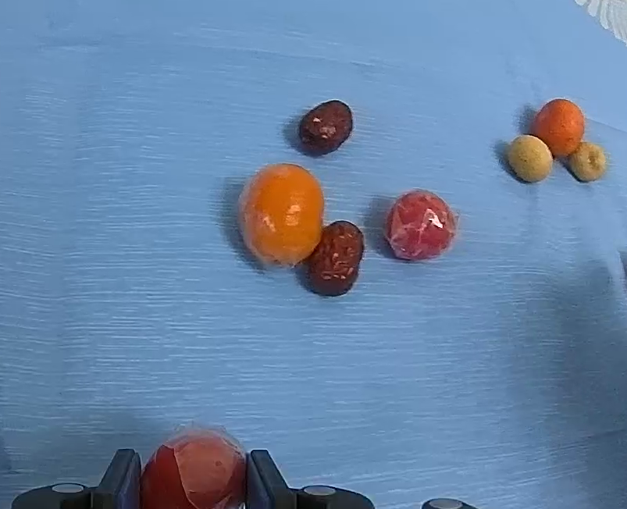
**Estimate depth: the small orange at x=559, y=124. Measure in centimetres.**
The small orange at x=559, y=124 sits about 33.7 cm away.

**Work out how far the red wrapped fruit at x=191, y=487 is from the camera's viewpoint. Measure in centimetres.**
The camera is 12.8 cm from the red wrapped fruit at x=191, y=487.

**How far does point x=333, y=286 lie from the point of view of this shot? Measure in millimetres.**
It's 237 mm away.

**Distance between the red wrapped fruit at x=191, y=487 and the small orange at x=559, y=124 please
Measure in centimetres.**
approx 31.1 cm

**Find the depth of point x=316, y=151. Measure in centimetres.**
Around 27.6 cm.

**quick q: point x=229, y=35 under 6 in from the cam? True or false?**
False.

